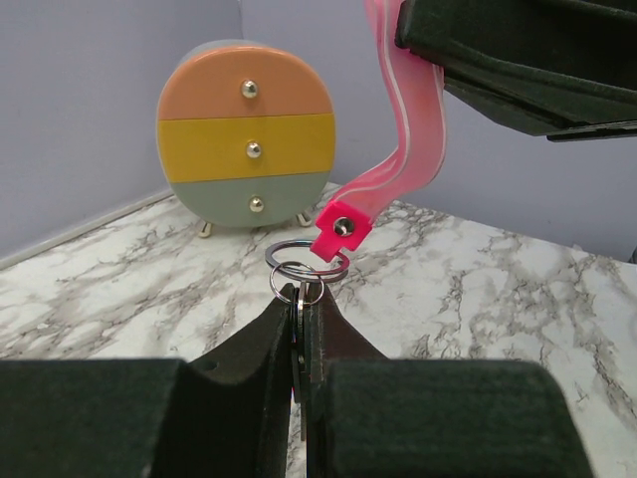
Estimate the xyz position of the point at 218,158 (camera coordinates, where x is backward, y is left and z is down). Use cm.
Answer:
(-49.9, 13.3, -10.9)

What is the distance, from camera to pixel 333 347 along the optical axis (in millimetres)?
84

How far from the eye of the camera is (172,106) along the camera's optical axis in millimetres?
458

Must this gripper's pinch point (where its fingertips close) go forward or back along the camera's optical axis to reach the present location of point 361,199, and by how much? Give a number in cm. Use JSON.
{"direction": "back", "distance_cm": 1.9}

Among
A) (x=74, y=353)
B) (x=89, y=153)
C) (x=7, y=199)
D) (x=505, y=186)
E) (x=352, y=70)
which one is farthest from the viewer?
(x=352, y=70)

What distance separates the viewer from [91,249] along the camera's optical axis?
537 mm

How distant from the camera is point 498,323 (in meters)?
0.44

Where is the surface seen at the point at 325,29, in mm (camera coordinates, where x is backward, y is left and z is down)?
(-668, -6, -370)

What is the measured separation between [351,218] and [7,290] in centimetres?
50.7

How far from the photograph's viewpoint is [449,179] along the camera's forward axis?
67.5 cm

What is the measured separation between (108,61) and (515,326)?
2.149 feet

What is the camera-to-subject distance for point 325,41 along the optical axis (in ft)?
2.22

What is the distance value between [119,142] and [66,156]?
8.6 centimetres

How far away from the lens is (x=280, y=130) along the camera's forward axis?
0.50m

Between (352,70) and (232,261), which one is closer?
(232,261)

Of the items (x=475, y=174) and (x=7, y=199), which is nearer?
(x=7, y=199)

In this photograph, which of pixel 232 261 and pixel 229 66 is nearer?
pixel 229 66

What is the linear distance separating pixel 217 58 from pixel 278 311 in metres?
0.42

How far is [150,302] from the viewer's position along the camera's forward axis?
1.473ft

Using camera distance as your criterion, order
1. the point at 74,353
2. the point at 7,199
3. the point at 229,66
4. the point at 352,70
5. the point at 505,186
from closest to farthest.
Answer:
the point at 74,353 < the point at 229,66 < the point at 7,199 < the point at 505,186 < the point at 352,70

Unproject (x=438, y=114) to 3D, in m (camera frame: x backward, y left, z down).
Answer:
(-0.110, -0.033, -0.037)

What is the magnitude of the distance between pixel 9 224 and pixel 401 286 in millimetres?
530

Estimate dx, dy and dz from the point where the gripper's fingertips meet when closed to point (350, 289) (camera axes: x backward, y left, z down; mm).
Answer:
(-331, -42, 37)

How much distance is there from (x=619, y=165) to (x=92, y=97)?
763 millimetres

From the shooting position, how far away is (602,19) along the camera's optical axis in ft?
0.36

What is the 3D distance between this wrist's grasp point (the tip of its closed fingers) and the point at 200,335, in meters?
0.29

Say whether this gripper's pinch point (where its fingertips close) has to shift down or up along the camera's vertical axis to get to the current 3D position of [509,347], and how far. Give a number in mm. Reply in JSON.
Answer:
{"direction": "down", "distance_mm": 89}
